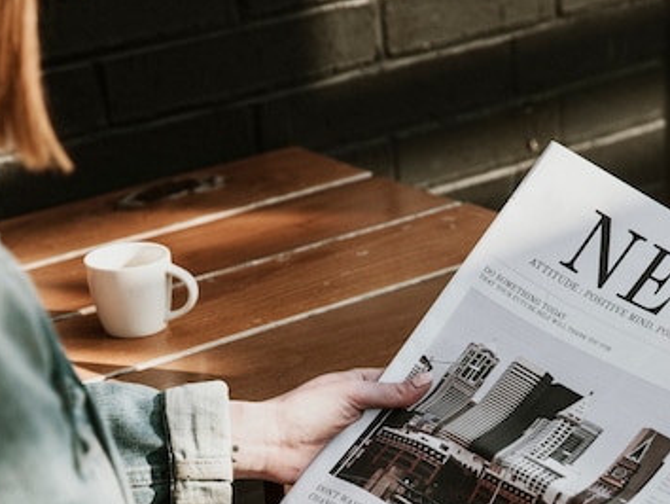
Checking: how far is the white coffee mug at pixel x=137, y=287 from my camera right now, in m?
Approximately 2.022 m.

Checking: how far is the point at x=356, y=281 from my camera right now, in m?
Approximately 2.157 m.

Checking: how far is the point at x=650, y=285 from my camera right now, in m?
Approximately 1.722 m.

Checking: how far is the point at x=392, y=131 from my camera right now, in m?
Approximately 2.908 m.

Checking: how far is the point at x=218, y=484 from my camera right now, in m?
Approximately 1.810 m.

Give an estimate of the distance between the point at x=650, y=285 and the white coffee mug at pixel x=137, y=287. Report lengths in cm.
Around 52.6 cm, point to point.

